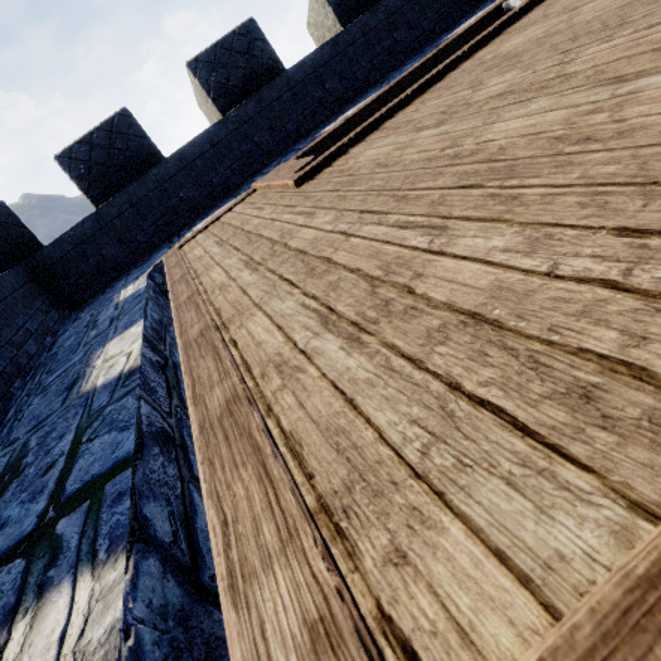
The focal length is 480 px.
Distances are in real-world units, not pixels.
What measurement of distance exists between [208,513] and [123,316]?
138 inches

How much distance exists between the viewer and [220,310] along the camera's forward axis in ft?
8.53

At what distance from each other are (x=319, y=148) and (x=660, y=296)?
5.57m

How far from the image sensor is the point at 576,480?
2.60 ft

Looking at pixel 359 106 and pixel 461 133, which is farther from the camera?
pixel 359 106

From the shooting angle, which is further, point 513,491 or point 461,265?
point 461,265

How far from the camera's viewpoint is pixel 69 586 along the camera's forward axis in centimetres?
133

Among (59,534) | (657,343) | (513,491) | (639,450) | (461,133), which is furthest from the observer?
(461,133)

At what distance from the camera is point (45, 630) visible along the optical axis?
1.24 metres

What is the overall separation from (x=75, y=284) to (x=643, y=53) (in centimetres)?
726

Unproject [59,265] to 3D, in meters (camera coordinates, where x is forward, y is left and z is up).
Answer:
(6.84, 4.13, 1.00)

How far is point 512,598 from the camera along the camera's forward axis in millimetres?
717

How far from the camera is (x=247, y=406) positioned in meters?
1.48

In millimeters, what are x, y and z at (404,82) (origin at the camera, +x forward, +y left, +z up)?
(6162, -969, 3308)

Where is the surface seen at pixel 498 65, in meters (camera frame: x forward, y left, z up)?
(3.46, -1.23, 1.96)

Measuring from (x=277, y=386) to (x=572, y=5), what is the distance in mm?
3921

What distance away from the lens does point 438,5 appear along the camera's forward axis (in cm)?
783

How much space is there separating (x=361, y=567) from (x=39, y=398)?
3.47m

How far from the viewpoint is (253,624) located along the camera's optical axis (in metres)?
0.86

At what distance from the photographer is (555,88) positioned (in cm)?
228

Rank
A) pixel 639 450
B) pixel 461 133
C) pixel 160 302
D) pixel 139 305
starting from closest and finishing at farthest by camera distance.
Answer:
1. pixel 639 450
2. pixel 461 133
3. pixel 139 305
4. pixel 160 302

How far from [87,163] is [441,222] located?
6.86m

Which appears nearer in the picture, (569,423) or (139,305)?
(569,423)
